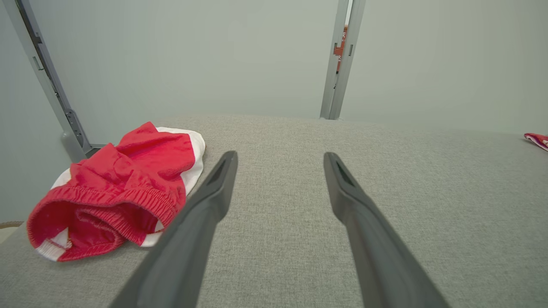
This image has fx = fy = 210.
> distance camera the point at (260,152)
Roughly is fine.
The point at (260,152) sits about 33cm away.
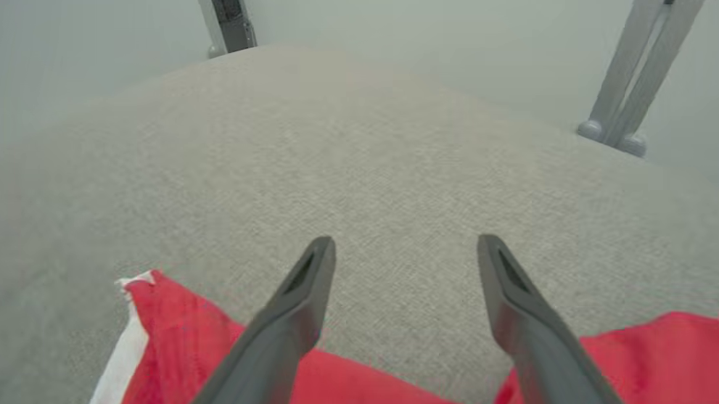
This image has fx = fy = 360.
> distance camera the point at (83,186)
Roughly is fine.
The point at (83,186) sits about 30cm away.
